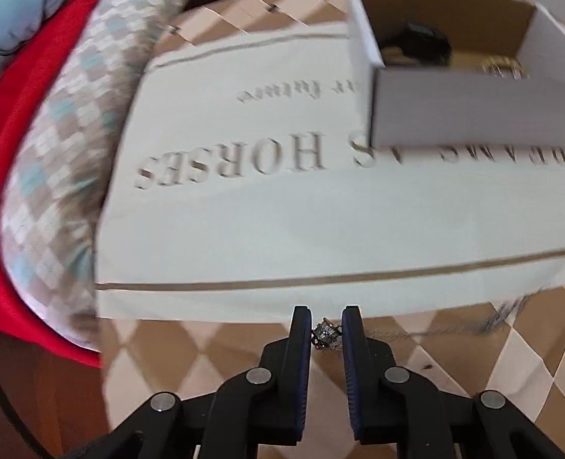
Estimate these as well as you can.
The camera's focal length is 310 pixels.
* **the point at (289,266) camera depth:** 178 millimeters.
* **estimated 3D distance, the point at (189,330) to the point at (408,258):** 135 millimeters.
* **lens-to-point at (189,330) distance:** 174 millimeters.
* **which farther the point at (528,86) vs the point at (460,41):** The point at (460,41).
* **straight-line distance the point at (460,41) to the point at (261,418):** 311 millimeters.
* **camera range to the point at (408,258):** 167 millimeters.
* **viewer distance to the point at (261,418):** 65 millimeters.
